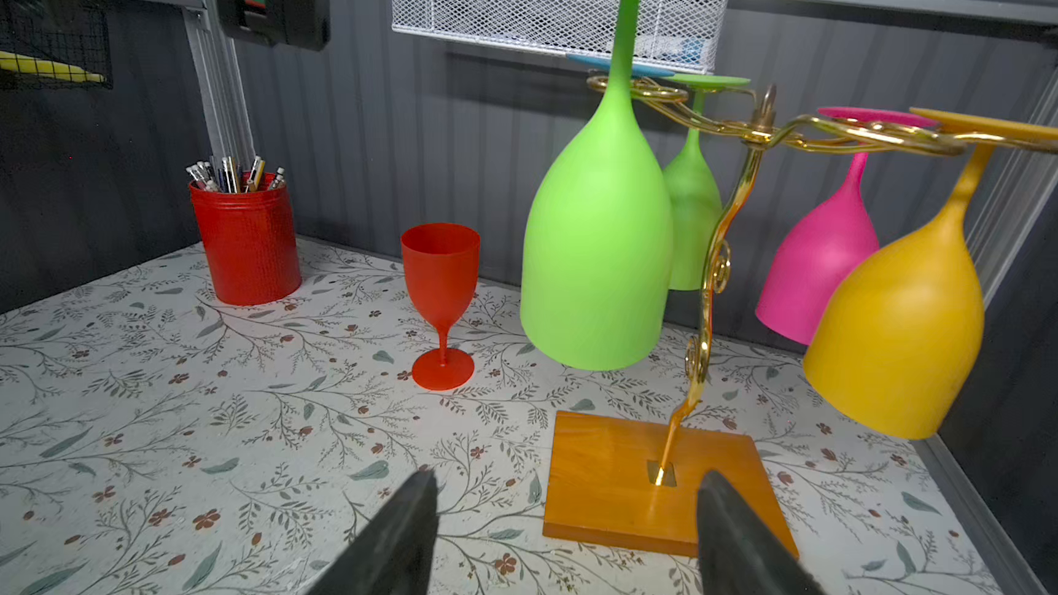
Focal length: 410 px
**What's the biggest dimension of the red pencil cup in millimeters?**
Somewhere around 148 mm.

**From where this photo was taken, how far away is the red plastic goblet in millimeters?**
I'd say 430 mm.

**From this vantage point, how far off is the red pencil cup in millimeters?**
About 543 mm.

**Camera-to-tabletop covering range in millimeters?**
Roughly 400 mm.

